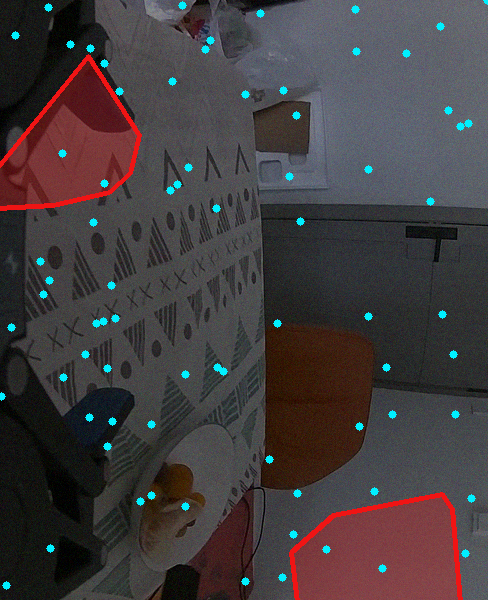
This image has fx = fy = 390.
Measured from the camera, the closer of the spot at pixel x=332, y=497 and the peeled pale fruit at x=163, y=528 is the peeled pale fruit at x=163, y=528.
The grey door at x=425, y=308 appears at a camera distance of 165 cm.
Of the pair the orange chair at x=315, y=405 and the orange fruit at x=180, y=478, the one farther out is the orange chair.
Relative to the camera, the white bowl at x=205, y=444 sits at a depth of 47 cm.
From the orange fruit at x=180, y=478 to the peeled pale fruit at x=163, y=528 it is 7 cm.
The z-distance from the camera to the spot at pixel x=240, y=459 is 62 cm.
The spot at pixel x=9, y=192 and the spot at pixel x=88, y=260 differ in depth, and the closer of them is the spot at pixel x=9, y=192.
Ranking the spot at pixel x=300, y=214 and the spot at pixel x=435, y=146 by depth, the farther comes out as the spot at pixel x=300, y=214.
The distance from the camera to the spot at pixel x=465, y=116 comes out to 132 cm.
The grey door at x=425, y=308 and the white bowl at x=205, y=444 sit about 147 cm from each other.
